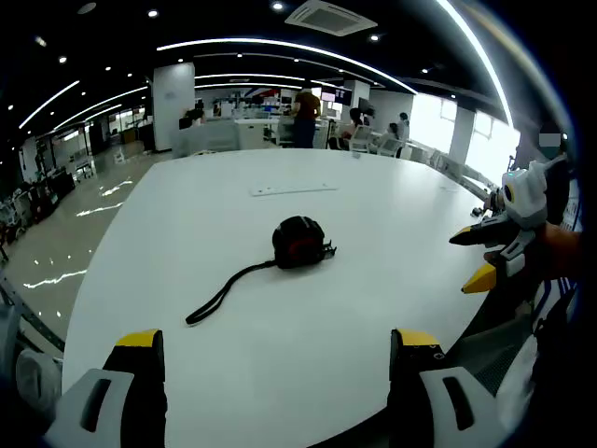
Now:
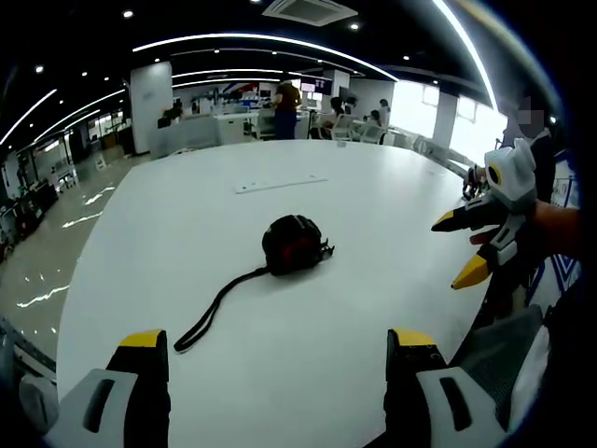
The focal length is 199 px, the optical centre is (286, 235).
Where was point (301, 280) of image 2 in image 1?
[304, 274]
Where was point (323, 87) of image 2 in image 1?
[342, 97]
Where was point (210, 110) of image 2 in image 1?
[231, 113]
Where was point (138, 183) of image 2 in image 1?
[160, 179]
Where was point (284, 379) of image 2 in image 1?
[278, 356]
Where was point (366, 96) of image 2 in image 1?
[385, 108]
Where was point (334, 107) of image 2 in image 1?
[353, 118]
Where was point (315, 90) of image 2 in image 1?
[335, 99]
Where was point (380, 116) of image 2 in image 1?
[398, 129]
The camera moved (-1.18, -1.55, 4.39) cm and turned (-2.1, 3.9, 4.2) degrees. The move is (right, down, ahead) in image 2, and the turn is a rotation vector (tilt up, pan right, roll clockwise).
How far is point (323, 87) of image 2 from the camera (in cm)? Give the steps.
In image 1: (342, 97)
Lens distortion: too large to triangulate
Estimated depth ≈ 303.7 cm
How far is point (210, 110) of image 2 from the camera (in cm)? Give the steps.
In image 1: (231, 113)
Lens distortion: too large to triangulate
Estimated depth ≈ 434.6 cm
